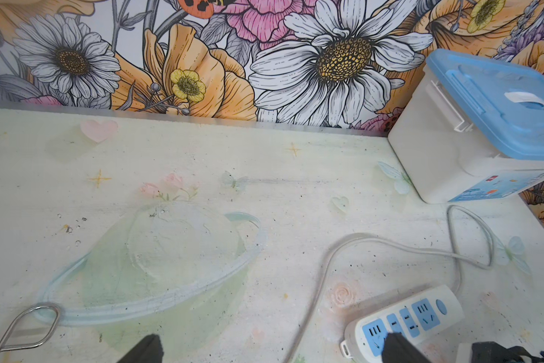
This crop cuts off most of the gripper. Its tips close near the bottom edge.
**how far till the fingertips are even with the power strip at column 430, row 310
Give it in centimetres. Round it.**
20 cm

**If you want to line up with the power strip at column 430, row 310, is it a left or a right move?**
right

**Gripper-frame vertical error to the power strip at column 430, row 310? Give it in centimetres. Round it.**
20 cm down

